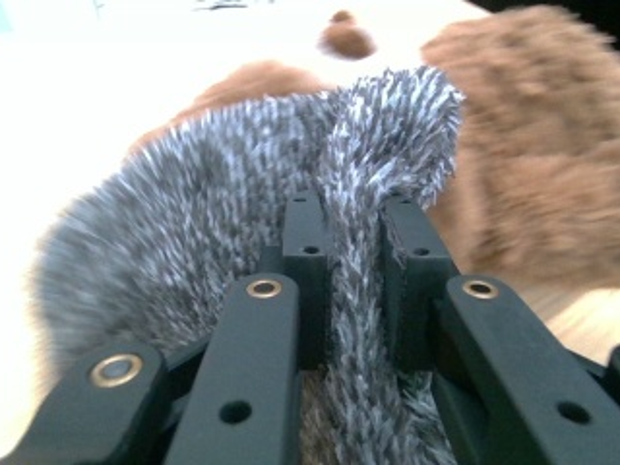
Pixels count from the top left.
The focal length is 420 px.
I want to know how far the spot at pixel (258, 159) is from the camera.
Close to 5.1 inches.

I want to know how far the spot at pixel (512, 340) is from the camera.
Close to 2.4 inches.

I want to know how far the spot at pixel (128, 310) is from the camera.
Close to 4.8 inches.

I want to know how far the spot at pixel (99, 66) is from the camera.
Close to 13.8 inches.

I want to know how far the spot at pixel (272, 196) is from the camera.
Close to 4.8 inches.

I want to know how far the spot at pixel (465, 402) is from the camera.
Close to 2.7 inches.

